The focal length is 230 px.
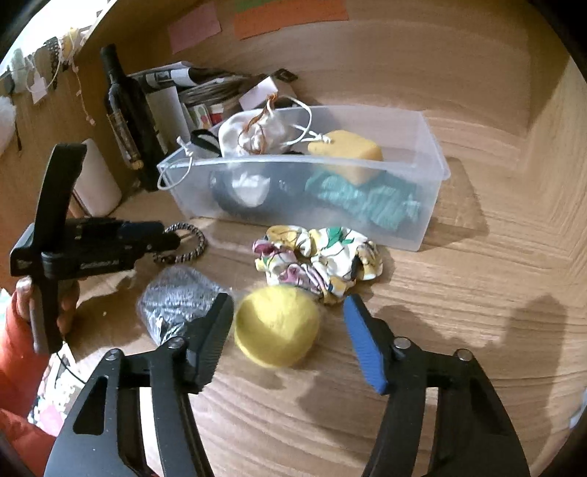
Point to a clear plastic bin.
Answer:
[429, 206]

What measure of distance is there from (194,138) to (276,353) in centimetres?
23.8

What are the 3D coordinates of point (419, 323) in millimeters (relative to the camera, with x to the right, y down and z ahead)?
(85, 52, 122)

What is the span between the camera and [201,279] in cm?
15.4

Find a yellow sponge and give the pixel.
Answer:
[349, 150]

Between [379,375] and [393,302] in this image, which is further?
[393,302]

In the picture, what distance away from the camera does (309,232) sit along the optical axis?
177mm

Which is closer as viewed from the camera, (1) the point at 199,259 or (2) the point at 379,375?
(2) the point at 379,375

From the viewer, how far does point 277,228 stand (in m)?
0.185

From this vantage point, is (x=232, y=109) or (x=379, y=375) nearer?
(x=379, y=375)

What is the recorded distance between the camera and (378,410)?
0.091m

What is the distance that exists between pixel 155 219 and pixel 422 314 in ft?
1.053

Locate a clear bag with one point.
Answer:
[176,305]

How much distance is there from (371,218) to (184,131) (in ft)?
1.169

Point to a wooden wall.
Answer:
(404, 55)

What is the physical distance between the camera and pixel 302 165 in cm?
14.3

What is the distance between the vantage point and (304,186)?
0.158 meters

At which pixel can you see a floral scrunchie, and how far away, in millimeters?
[323, 257], 149 millimeters

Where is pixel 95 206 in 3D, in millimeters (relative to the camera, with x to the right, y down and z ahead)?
(-361, -69, 307)

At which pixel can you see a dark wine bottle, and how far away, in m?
(127, 110), 0.240 m

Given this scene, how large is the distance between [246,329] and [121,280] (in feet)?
0.608

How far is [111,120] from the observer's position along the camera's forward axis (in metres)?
0.240

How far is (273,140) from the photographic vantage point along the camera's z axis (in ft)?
0.658
